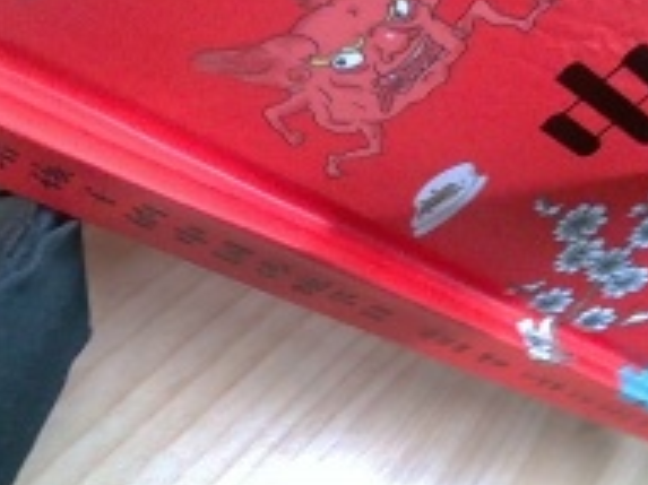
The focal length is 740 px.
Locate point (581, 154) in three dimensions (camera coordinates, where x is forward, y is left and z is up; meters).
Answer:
(0.093, -0.032, 0.011)

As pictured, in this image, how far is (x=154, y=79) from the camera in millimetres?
80

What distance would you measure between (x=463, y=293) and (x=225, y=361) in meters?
0.06

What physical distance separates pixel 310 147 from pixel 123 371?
0.230 ft

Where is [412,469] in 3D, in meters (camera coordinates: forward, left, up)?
(0.172, -0.020, -0.051)

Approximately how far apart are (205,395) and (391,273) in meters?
0.06

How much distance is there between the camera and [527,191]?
3.78 inches

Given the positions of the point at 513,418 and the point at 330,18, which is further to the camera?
the point at 513,418

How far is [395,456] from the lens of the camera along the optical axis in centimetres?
17.0

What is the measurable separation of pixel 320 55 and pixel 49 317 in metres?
0.04

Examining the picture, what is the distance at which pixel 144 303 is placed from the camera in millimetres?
144

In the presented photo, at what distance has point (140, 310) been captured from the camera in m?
0.14

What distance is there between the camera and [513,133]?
0.09 meters

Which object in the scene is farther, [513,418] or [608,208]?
[513,418]

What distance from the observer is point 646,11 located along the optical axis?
0.08 m

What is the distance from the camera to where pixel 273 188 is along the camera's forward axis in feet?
0.30

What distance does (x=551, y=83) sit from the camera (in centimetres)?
8.5

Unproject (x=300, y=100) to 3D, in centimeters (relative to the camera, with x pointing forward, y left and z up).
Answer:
(8.4, 0.3, 1.6)

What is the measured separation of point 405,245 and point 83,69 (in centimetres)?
4.7

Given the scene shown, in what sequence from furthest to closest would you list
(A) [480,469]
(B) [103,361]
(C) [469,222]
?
(A) [480,469] > (B) [103,361] > (C) [469,222]

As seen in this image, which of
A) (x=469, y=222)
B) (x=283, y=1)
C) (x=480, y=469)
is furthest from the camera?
(x=480, y=469)

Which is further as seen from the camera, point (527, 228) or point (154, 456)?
point (154, 456)

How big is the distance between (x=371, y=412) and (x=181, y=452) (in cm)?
4.8
